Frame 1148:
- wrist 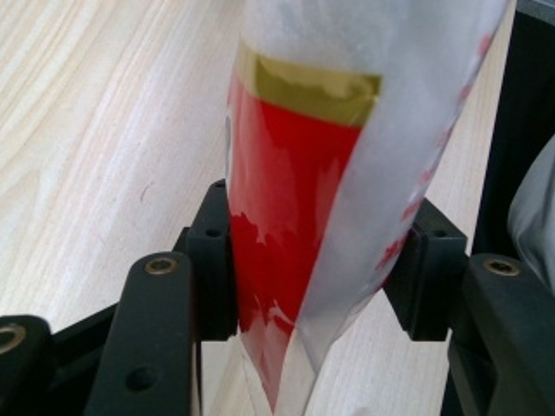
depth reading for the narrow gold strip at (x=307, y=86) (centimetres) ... 5.9
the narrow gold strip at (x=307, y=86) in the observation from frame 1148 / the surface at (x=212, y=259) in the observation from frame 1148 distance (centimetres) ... 4.2
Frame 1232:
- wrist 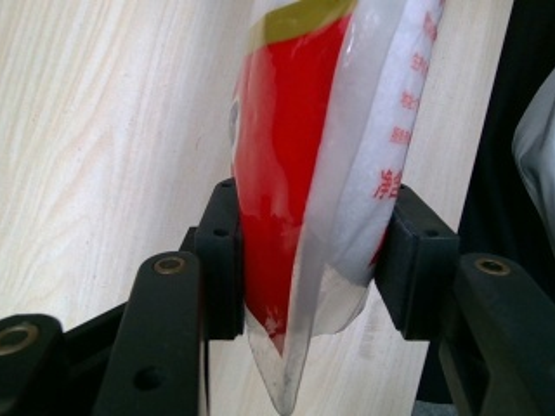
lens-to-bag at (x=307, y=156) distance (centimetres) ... 6.8
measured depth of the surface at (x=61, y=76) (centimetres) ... 25.2
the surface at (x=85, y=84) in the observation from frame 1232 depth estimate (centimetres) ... 25.2
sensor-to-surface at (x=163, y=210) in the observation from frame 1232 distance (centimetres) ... 24.5
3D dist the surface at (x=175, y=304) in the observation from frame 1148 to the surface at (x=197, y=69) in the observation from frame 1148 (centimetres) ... 19.4
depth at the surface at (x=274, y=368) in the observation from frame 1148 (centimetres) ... 8.5
